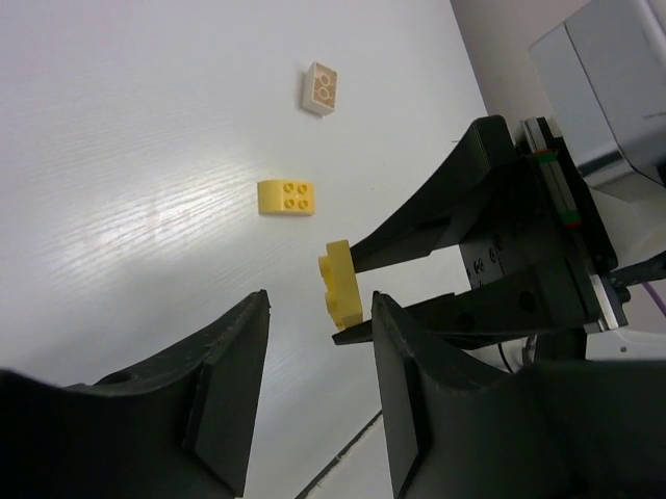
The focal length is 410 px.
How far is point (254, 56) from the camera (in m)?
0.42
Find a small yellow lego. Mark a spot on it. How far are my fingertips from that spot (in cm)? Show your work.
Where the fingertips would meet: at (318, 300), depth ~ 14.9 cm
Small yellow lego: at (281, 197), depth ~ 40.4 cm
Forward = object depth - fingertip depth = 40.4 - 14.9 = 25.5 cm
Right of the fingertips ~ -4.8 cm
Down from the fingertips ~ -7.1 cm
Distance = sqrt(forward**2 + right**2 + down**2) = sqrt(25.5**2 + (-4.8)**2 + (-7.1)**2) = 26.9 cm
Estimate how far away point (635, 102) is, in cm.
8.5
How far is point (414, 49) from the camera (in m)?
0.58
